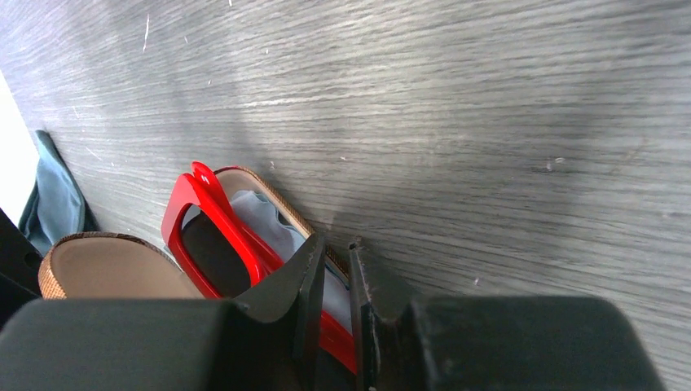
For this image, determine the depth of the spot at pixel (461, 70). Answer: 9.9 centimetres
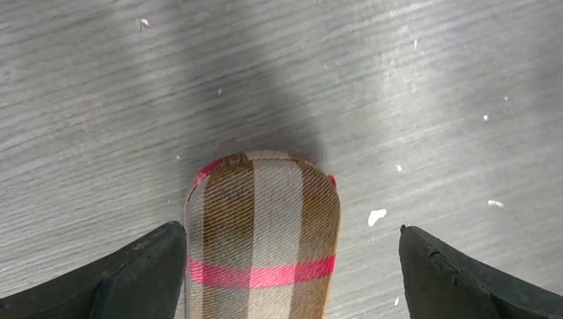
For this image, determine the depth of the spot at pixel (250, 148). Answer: 17.6 centimetres
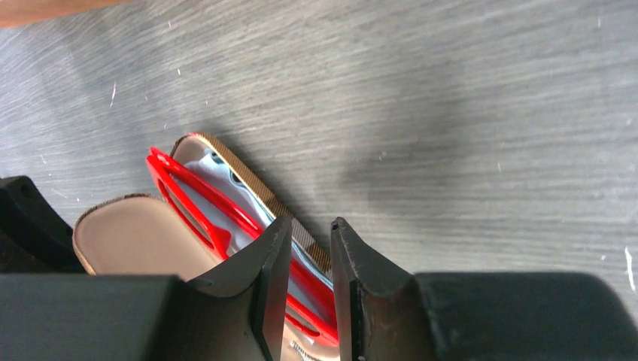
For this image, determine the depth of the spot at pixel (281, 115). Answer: 17.0 centimetres
